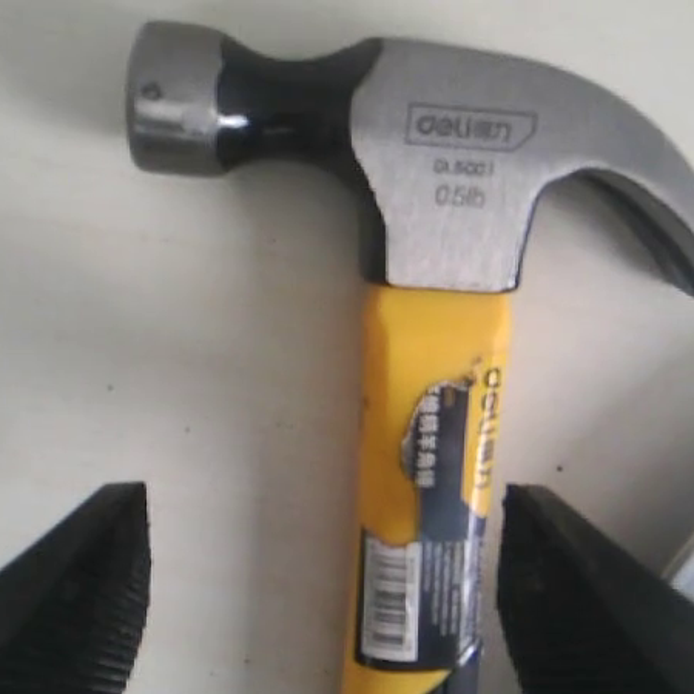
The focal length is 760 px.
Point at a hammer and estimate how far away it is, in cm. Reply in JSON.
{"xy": [444, 139], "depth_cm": 11.6}
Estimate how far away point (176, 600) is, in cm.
15.4
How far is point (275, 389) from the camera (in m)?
0.15
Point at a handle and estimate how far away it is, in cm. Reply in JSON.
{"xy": [435, 343], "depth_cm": 12.6}
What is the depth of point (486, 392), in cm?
12.9
